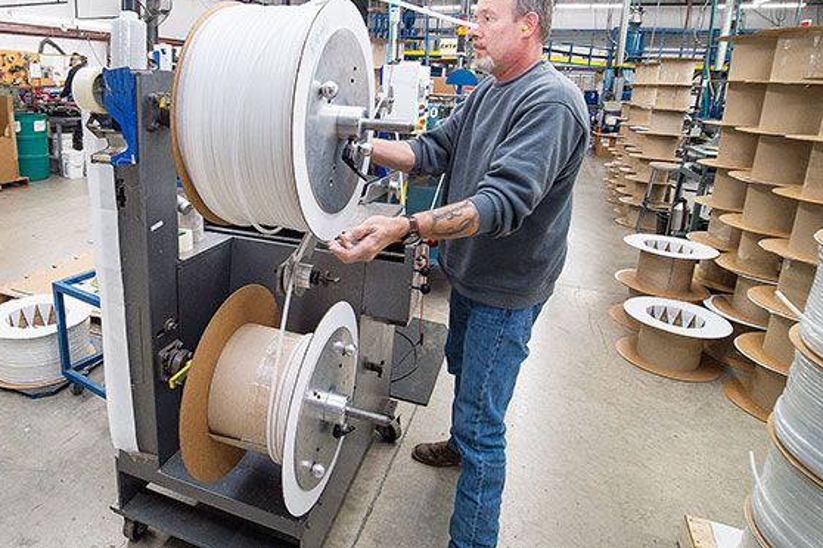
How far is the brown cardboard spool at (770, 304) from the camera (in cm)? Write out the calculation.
Edges: (751, 286), (797, 320)
Real size: about 24.6 cm
Size in the image = sqrt((797 - 751)^2 + (320 - 286)^2) = 57 px
Focal length: about 570 px
Distance = focal length * real size / size in the image = 570 * 24.6 / 57 = 246.0 cm
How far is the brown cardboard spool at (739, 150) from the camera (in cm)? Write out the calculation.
Edges: (739, 128), (732, 167)
Real size: about 21.9 cm
Size in the image = sqrt((739 - 732)^2 + (167 - 128)^2) = 40 px
Distance = focal length * real size / size in the image = 570 * 21.9 / 40 = 312.1 cm
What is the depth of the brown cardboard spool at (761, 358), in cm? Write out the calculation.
Edges: (733, 341), (792, 359)
Real size: about 26.7 cm
Size in the image = sqrt((792 - 733)^2 + (359 - 341)^2) = 62 px
Distance = focal length * real size / size in the image = 570 * 26.7 / 62 = 245.5 cm
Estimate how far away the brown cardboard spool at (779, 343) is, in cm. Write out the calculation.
Edges: (789, 318), (782, 372)
Real size: about 22.8 cm
Size in the image = sqrt((789 - 782)^2 + (372 - 318)^2) = 54 px
Distance = focal length * real size / size in the image = 570 * 22.8 / 54 = 240.7 cm
